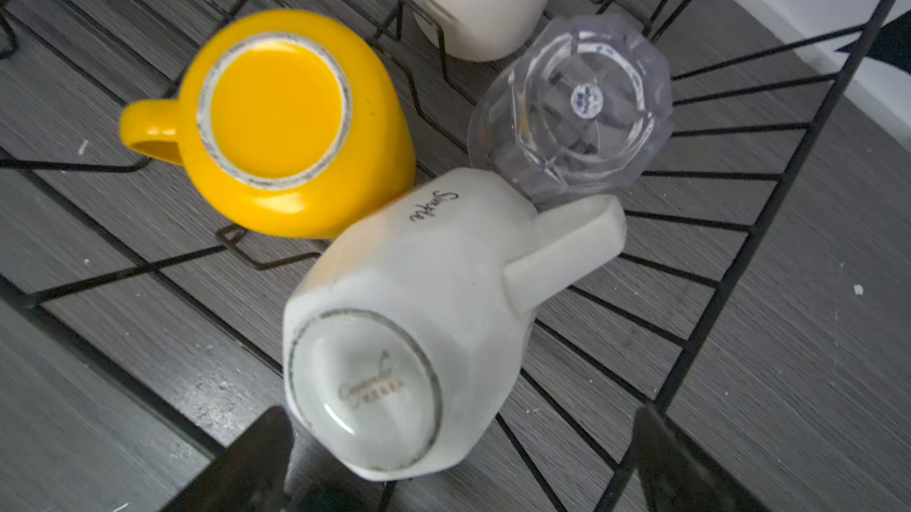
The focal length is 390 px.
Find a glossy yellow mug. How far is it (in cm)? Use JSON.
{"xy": [281, 127], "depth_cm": 13.0}
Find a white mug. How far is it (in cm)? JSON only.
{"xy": [410, 312], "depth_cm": 9.9}
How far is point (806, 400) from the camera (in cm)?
27.0
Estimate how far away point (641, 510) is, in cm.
25.3
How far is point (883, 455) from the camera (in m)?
0.270
